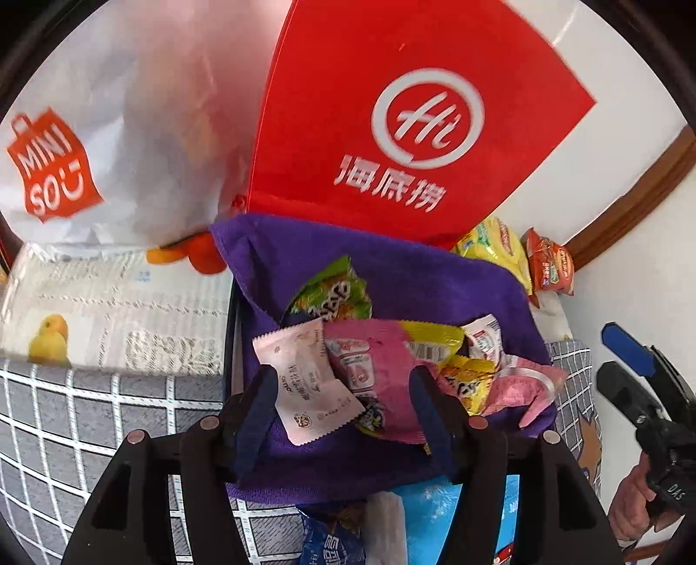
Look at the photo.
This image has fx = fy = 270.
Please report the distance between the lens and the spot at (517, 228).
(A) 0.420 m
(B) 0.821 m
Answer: A
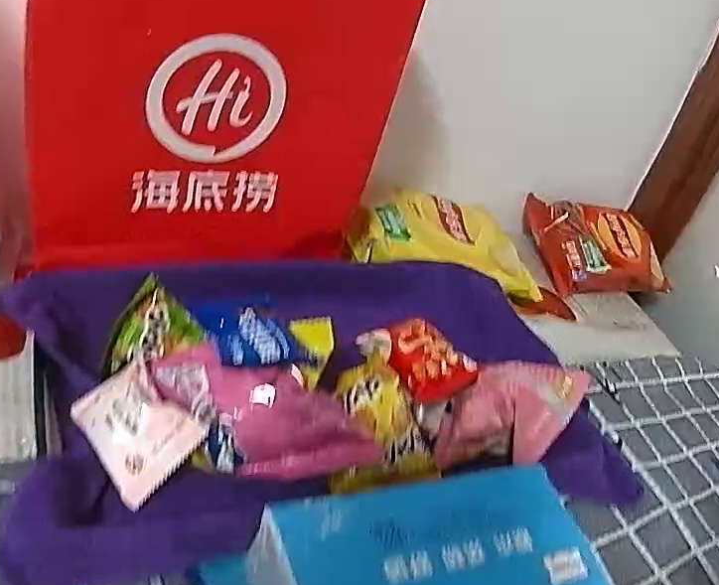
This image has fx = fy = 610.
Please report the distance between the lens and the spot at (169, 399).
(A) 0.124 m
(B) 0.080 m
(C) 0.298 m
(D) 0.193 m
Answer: C
